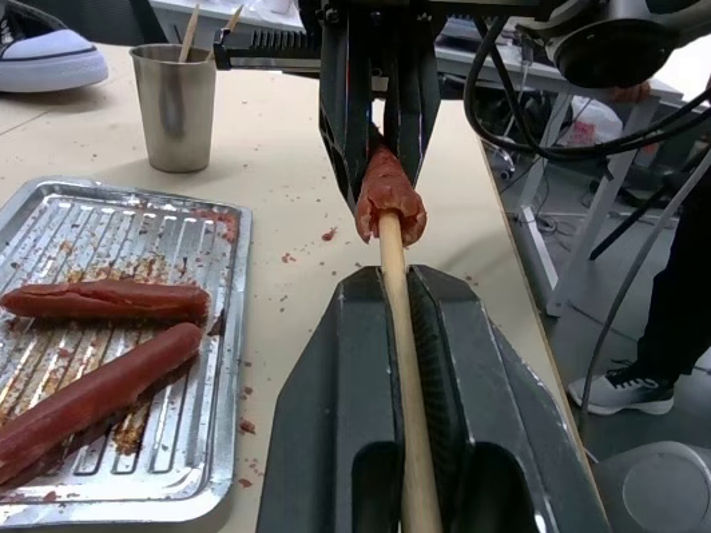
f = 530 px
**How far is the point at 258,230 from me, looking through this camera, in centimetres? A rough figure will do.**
36 centimetres

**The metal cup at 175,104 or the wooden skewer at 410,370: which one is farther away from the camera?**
the metal cup

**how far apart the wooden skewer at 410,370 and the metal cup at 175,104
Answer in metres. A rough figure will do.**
0.37 metres

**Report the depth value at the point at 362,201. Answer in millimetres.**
128 millimetres

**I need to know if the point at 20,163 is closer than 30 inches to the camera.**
yep

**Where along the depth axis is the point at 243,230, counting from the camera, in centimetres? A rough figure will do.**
34 centimetres

